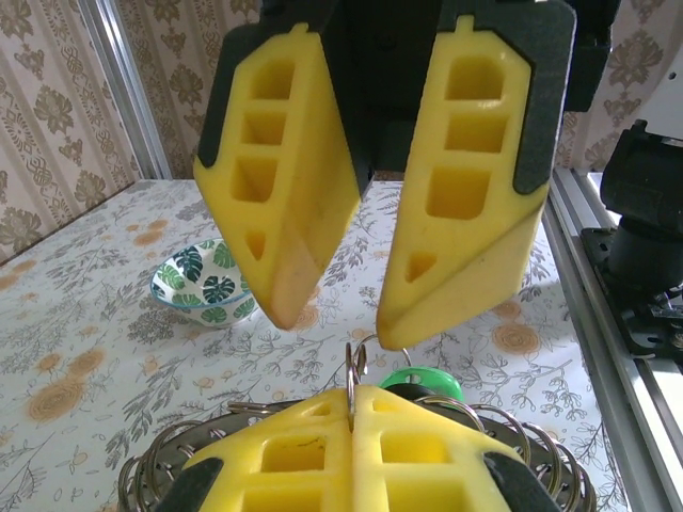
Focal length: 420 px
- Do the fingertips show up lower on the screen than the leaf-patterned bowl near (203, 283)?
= yes
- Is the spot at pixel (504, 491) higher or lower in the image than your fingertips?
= lower
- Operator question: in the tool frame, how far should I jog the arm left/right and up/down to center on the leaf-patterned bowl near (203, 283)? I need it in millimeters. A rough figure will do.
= left 155 and down 149
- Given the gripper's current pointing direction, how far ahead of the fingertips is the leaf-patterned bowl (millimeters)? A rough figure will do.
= 319
